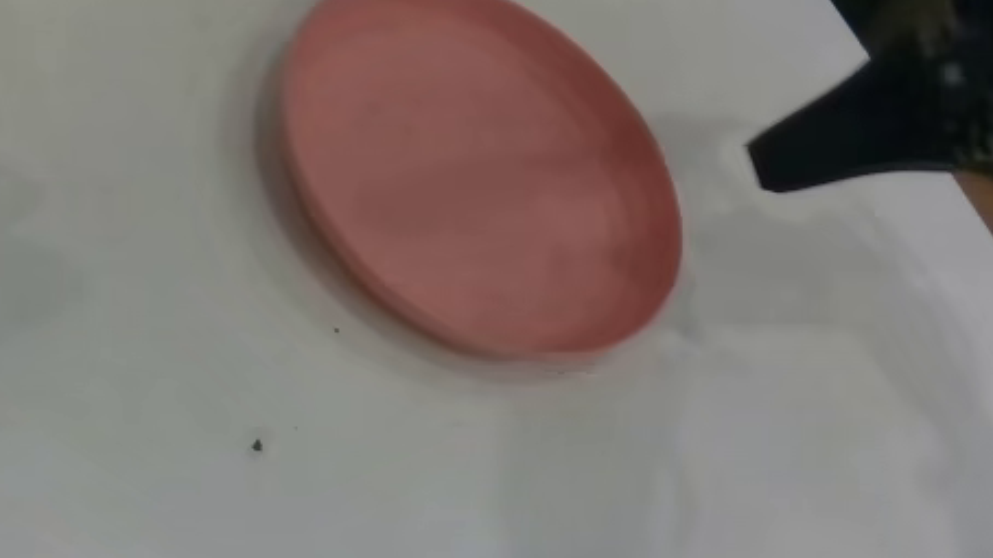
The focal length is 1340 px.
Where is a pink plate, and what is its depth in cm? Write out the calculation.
Pixel: (477, 171)
Edges: (314, 9), (636, 331)
Apparent size = √((636 - 314)² + (331 - 9)²) = 455 px
Real size ≈ 19.8 cm
Distance from the camera = focal length × real size / apparent size = 1340 × 19.8 / 455 = 58.3 cm
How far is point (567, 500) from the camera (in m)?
0.54
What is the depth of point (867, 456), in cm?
63.8
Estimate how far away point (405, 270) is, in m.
0.56
